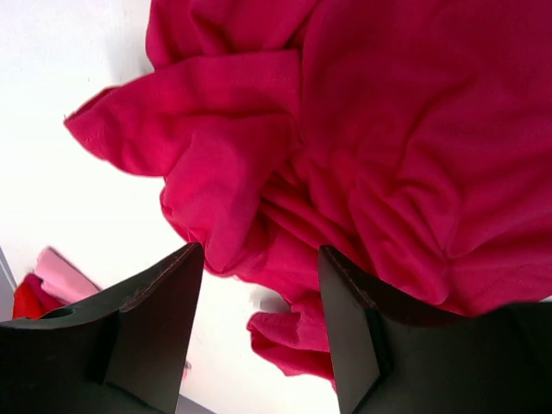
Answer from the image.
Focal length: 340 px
So how far away from us is the spot at pixel (214, 30) in this picture in m? A rough figure will do.
Roughly 0.18 metres from the viewpoint.

Distance of the spot at pixel (376, 288) from the lens in m? A rough figure will do.
It's about 0.09 metres away.

Determine whether the spot at pixel (241, 170) or the spot at pixel (328, 212) is closer to the camera.
Closer: the spot at pixel (241, 170)

